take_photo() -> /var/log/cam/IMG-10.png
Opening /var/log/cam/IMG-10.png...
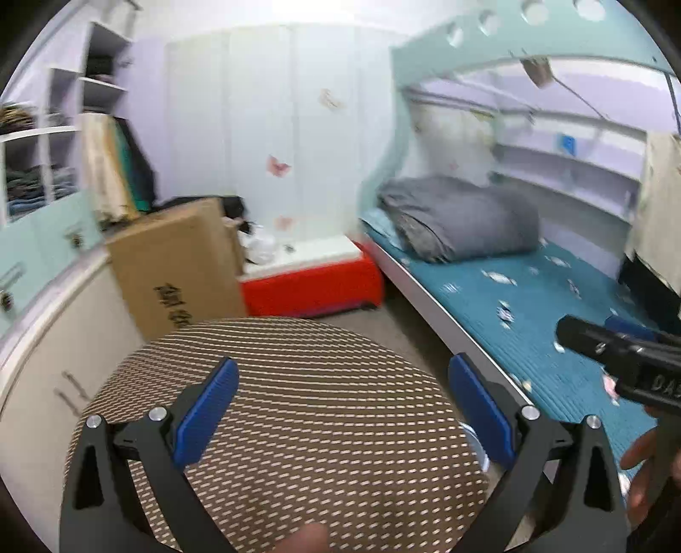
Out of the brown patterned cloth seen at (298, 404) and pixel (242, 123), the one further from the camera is pixel (242, 123).
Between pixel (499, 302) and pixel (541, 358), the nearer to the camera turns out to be pixel (541, 358).
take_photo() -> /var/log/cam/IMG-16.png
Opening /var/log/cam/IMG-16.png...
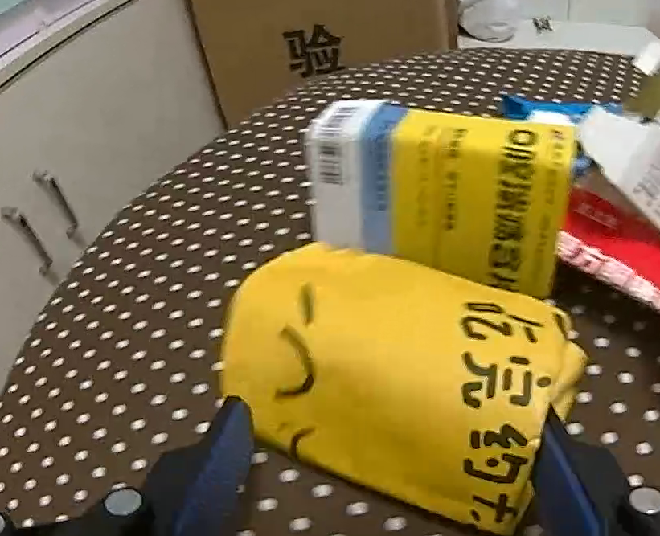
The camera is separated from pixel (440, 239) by 173 mm.
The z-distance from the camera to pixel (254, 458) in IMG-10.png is 228 mm.
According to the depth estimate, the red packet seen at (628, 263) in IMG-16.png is 139 mm from the camera.
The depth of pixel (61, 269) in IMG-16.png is 585 mm.
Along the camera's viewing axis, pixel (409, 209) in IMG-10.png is 1269 mm out.
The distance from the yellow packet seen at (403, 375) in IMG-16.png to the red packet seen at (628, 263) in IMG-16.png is 86 mm.
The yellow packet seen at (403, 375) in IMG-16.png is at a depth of 115 mm.
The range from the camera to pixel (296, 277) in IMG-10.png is 1349 mm.
